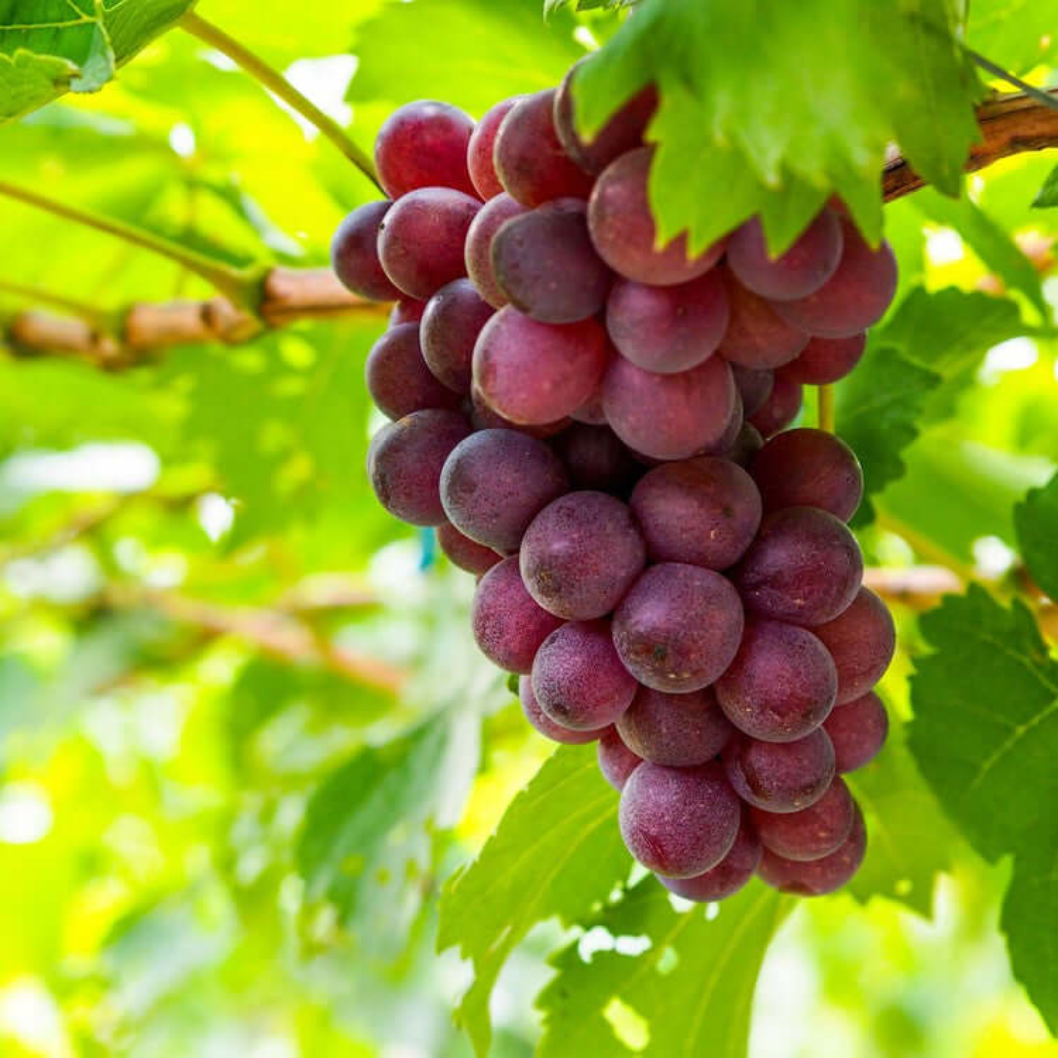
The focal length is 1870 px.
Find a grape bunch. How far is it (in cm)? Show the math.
Location: (638, 473)
Endpoints: (452, 106), (818, 890)
Apparent span = √((818 − 452)² + (890 − 106)²) = 865 px
Real span ≈ 14.6 cm
Depth = focal length × real span / apparent span = 1870 × 14.6 / 865 = 31.6 cm
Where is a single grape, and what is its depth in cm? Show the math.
Location: (638, 227)
Endpoints: (601, 174), (677, 282)
Apparent span = √((677 − 601)² + (282 − 174)²) = 132 px
Real span ≈ 2.0 cm
Depth = focal length × real span / apparent span = 1870 × 2.0 / 132 = 28.3 cm
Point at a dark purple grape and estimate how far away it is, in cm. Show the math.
Location: (677, 627)
Endpoints: (639, 682), (717, 573)
Apparent span = √((717 − 639)² + (682 − 573)²) = 134 px
Real span ≈ 2.2 cm
Depth = focal length × real span / apparent span = 1870 × 2.2 / 134 = 30.7 cm
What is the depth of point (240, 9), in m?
0.48
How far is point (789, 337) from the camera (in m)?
0.30
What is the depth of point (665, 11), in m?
0.27
